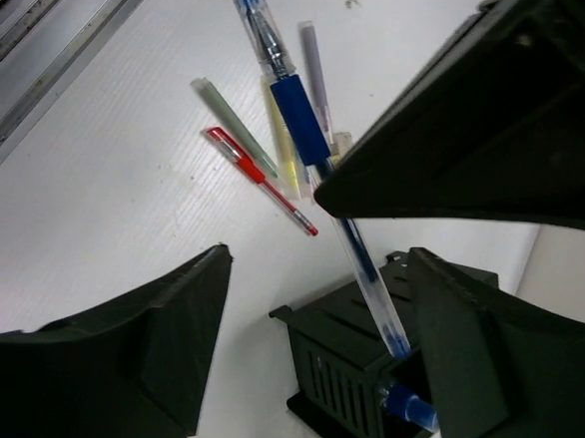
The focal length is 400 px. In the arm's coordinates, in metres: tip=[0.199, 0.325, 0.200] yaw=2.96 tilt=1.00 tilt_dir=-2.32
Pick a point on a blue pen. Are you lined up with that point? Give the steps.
Blue pen: pixel (287, 89)
Going straight down, the gripper lands at: (154, 213)
Error right in the image ≈ -0.021 m (measured in the arm's xy plane; from this camera angle, the point appears right of the landing spot)
Error up in the image ≈ 0.057 m
Image right, in the arm's axes = (cos(yaw), sin(yaw)) = (cos(2.96), sin(2.96)) = (-0.984, 0.181)
Image up, in the arm's axes = (-sin(yaw), cos(yaw)) = (-0.181, -0.984)
Move = error right × image right + error up × image up = -0.021 × (-0.984, 0.181) + 0.057 × (-0.181, -0.984) = (0.010, -0.060) m
Goal = tip + move = (0.199, 0.325) + (0.010, -0.060) = (0.209, 0.265) m
Distance to move = √(0.010² + (-0.060)²) = 0.061 m
Lined up (within 0.02 m)? 0.061 ≥ 0.02, so no
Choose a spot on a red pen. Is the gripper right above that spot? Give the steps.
Red pen: pixel (232, 151)
Going straight down, the gripper lands at: (154, 213)
Error right in the image ≈ 0.064 m
Error up in the image ≈ 0.049 m
Image right, in the arm's axes = (cos(yaw), sin(yaw)) = (cos(2.96), sin(2.96)) = (-0.984, 0.181)
Image up, in the arm's axes = (-sin(yaw), cos(yaw)) = (-0.181, -0.984)
Move = error right × image right + error up × image up = 0.064 × (-0.984, 0.181) + 0.049 × (-0.181, -0.984) = (-0.072, -0.037) m
Goal = tip + move = (0.199, 0.325) + (-0.072, -0.037) = (0.127, 0.288) m
Distance to move = √((-0.072)² + (-0.037)²) = 0.081 m
Lined up (within 0.02 m)? 0.081 ≥ 0.02, so no
